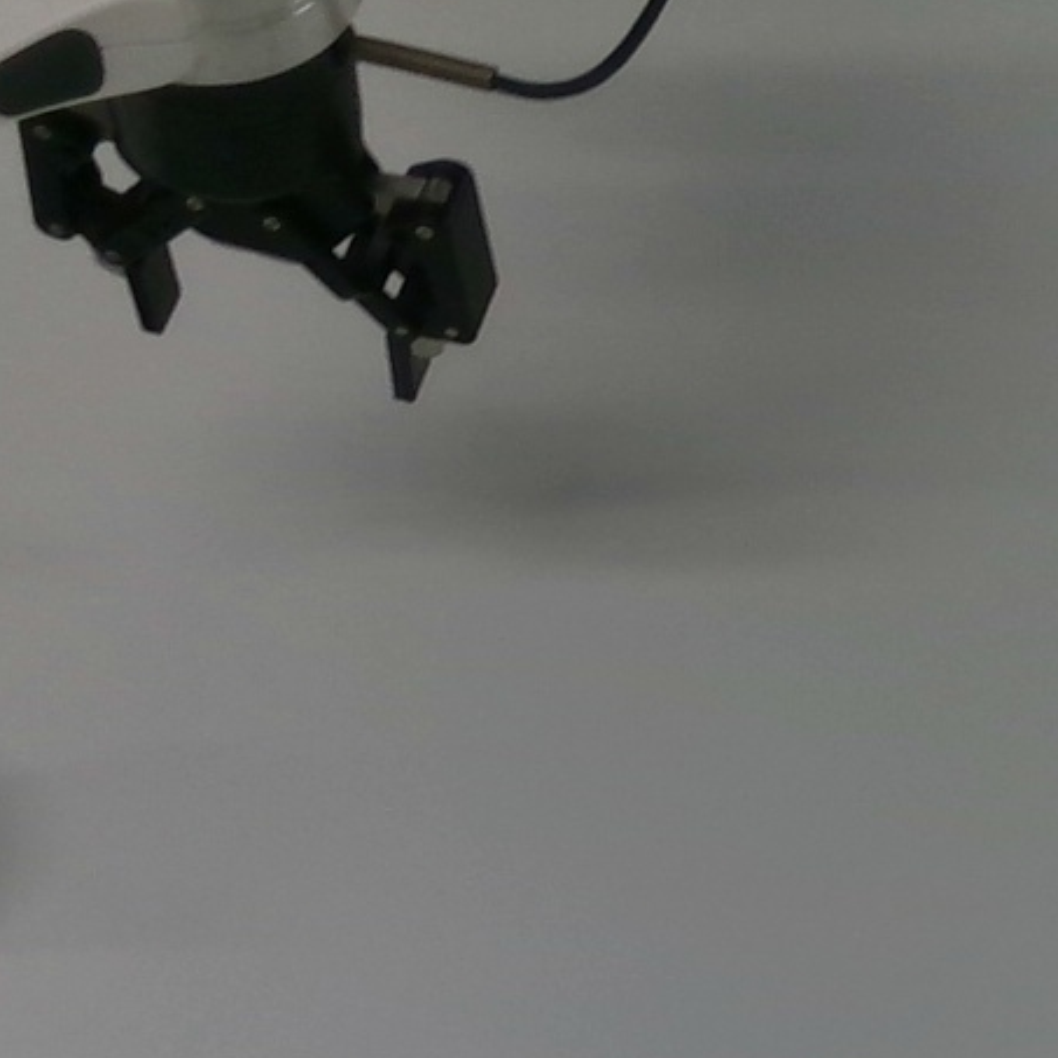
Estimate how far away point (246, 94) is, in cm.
58.6
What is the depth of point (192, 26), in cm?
55.4
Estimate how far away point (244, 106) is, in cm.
59.0
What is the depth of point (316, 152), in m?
0.620
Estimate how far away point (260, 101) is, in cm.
59.0
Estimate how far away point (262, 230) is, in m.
0.656
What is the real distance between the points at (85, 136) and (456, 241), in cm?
12.3
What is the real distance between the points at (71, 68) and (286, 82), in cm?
6.2
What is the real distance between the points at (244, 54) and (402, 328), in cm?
13.8
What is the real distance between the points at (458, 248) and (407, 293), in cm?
3.7
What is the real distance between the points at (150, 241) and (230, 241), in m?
0.026
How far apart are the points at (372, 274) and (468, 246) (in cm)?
3.4
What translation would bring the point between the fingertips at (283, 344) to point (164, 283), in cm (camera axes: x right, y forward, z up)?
-4.0, -1.0, 2.0
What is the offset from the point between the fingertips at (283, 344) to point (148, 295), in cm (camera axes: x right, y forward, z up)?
-4.2, -2.2, 1.3
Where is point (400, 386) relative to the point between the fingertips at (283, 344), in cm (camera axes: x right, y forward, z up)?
4.4, -1.5, -1.7
